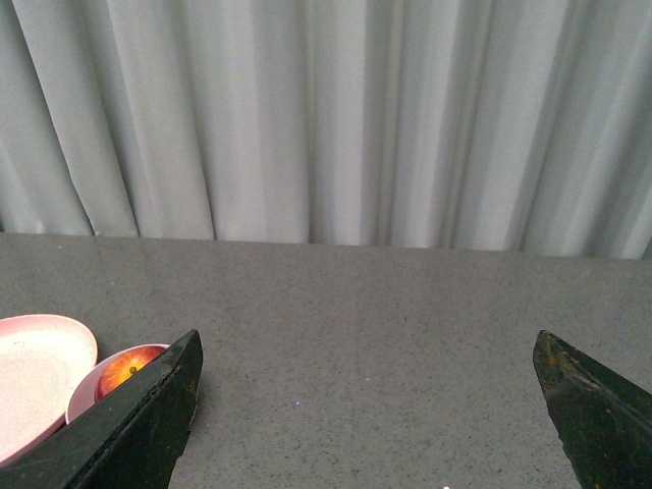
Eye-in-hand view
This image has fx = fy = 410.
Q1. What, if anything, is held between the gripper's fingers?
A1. Nothing, it's empty

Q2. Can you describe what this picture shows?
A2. A reddish-yellow fruit that looks like an apple sits in a pink bowl beside another pink dish on a dark grey surface, with a pale curtain behind and two dark gripper fingers in the foreground.

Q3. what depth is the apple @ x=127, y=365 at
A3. 38.9cm

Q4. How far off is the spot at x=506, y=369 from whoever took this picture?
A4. 47.1cm

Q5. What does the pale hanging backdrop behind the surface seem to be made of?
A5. It seems to be made of fabric.

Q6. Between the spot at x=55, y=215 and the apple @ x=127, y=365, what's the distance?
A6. 49.6cm

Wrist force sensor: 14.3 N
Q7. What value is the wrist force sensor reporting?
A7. The wrist force sensor reads 14.3 N.

